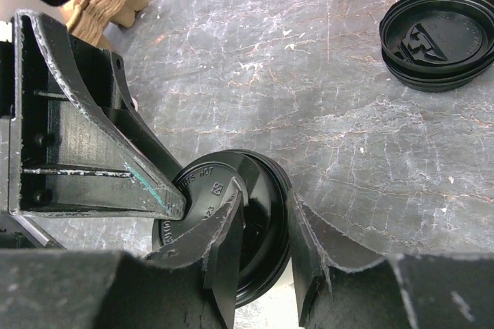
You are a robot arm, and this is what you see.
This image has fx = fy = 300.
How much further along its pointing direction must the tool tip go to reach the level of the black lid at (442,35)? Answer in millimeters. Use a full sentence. The black lid at (442,35) lies ahead of the gripper tips, along the gripper axis, by 162 mm.
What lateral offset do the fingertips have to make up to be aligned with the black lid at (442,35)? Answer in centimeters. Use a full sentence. Laterally, the black lid at (442,35) lies away from the gripper tips by 14.9 cm right.
